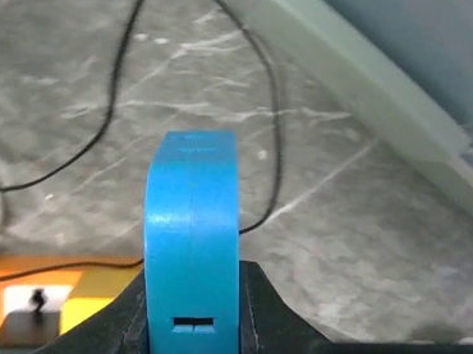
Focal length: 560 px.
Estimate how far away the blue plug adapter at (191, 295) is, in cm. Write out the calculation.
True size ≈ 1.6 cm
Edge pixels: (146, 295), (238, 295)
Size in the image = 238 − 146 = 92 px
Distance = focal length × true size / size in the image = 560 × 1.6 / 92 = 9.7 cm
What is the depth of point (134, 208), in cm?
31.4
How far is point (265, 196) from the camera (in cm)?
32.4
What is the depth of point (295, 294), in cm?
33.5
